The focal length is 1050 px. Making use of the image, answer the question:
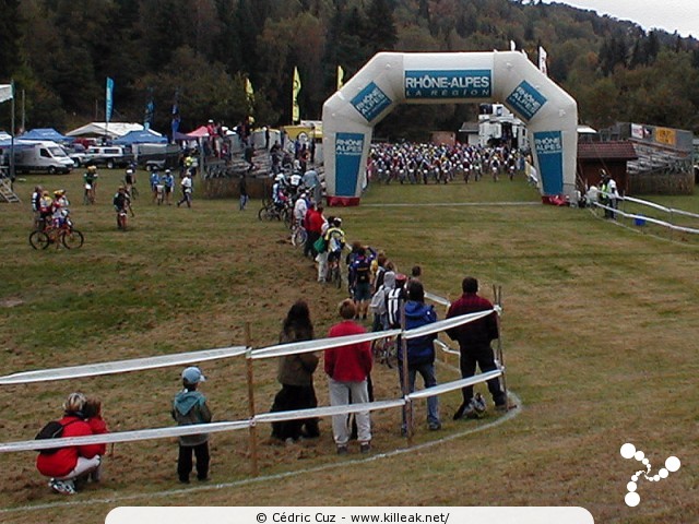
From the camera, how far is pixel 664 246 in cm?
2553

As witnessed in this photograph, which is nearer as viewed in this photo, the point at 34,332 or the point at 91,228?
the point at 34,332

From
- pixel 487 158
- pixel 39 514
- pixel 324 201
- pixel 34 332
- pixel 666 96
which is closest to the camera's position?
pixel 39 514

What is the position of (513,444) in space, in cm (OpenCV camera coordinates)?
(151, 168, 966)

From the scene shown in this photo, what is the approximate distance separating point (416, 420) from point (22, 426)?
15.7 feet

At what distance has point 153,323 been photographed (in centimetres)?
1873

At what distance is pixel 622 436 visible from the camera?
30.3 ft

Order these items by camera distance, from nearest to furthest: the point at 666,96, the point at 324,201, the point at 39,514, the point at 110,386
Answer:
the point at 39,514 → the point at 110,386 → the point at 324,201 → the point at 666,96

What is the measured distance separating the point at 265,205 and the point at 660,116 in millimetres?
49370

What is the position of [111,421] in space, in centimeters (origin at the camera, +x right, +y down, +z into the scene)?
(-284, 191, 1259)

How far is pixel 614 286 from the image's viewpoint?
20344mm

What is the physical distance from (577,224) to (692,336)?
15.8 meters

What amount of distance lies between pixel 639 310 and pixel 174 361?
1077 cm

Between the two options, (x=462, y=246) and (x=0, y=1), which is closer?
(x=462, y=246)

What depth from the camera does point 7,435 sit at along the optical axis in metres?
12.2

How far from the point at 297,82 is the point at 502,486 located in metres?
52.0

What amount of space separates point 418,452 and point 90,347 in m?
8.61

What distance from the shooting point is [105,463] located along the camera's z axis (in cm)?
1070

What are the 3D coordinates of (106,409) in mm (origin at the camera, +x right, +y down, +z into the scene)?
(-3059, 1863, 13273)

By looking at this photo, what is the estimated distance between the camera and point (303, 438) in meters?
11.1

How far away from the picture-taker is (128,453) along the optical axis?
36.6 ft

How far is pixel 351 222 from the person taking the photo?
31734 millimetres

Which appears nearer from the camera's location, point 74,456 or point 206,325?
point 74,456
